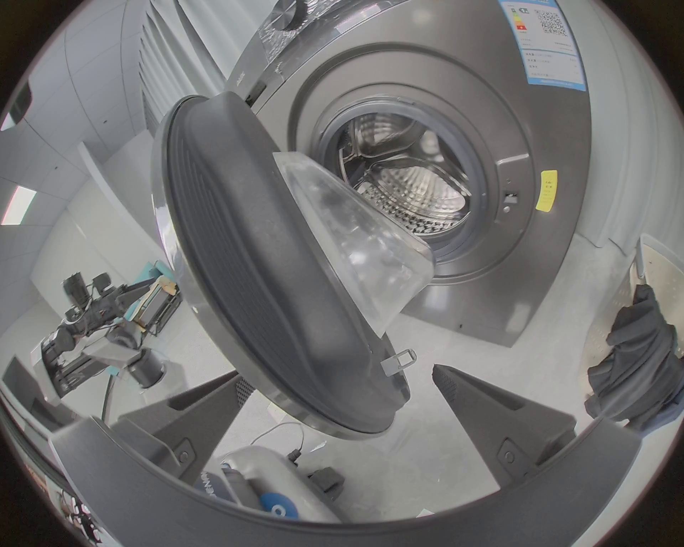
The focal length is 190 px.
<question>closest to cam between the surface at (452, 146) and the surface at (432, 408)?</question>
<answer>The surface at (452, 146).</answer>
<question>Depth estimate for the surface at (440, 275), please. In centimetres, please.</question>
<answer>35.8 cm.</answer>
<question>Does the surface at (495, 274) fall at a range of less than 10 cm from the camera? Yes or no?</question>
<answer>No.</answer>
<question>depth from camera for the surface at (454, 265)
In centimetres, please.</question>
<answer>31.3 cm.</answer>
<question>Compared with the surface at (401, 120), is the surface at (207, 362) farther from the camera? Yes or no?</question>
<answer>Yes.</answer>
